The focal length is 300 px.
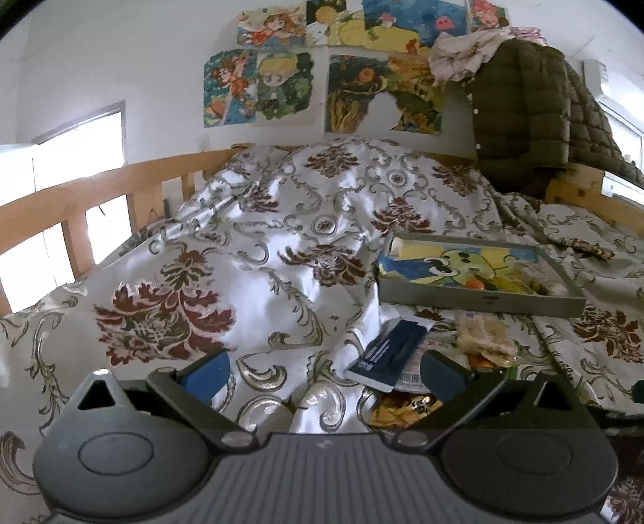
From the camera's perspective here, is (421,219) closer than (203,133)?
Yes

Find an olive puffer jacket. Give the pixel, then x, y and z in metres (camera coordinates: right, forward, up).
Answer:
[531, 113], at (0.674, 0.691, 0.547)

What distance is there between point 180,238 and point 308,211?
1.206 feet

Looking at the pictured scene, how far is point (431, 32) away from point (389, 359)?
1440 millimetres

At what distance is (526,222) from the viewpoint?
0.693 m

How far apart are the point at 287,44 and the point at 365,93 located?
417 millimetres

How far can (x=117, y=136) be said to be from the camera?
1.145 m

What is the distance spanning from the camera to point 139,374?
0.193 m

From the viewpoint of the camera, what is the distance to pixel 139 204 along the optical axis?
1.653 ft

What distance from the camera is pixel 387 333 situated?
0.337 meters

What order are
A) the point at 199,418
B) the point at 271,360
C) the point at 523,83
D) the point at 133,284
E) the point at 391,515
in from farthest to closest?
the point at 523,83 > the point at 133,284 > the point at 271,360 > the point at 199,418 > the point at 391,515

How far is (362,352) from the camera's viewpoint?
0.951 ft

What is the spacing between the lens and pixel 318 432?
0.205 m

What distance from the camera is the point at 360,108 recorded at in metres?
1.142

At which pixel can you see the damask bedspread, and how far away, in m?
(257,241), 0.472 m

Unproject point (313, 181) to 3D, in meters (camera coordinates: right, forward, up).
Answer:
(-0.033, 0.775, 0.266)

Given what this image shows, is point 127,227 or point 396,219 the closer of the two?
point 127,227

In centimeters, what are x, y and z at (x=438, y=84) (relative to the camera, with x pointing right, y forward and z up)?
(47.2, 98.6, 81.7)

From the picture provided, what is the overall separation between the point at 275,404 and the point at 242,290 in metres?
0.158
